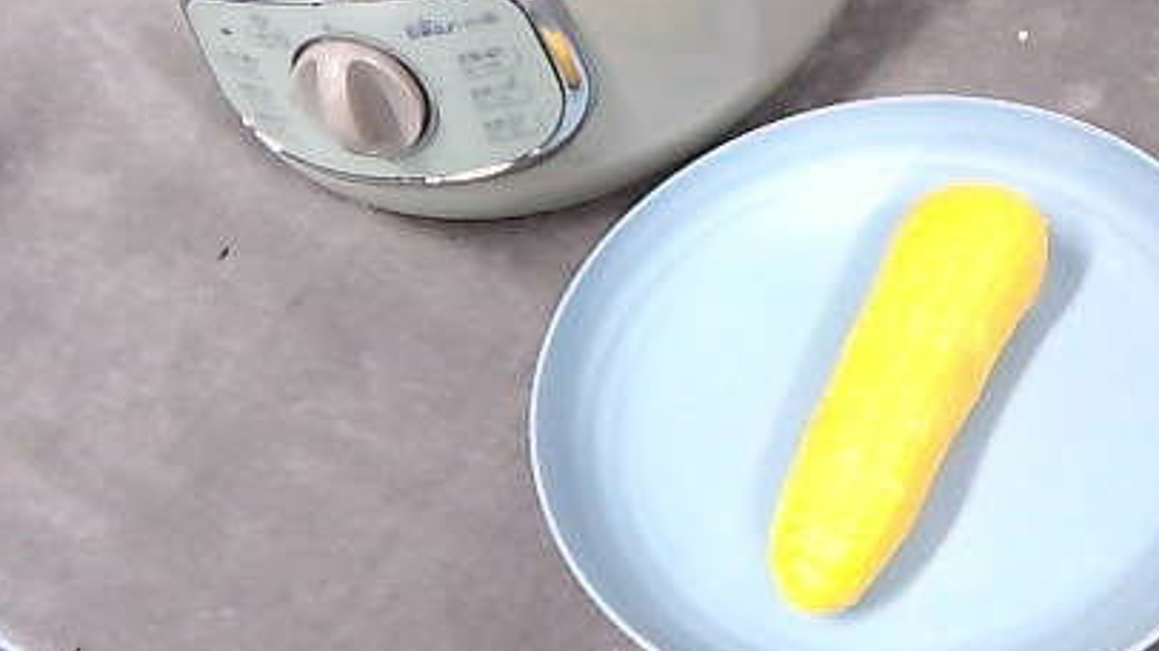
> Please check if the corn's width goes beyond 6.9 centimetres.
No.
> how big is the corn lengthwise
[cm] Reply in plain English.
The object referred to as the corn is roughly 12.9 centimetres long.
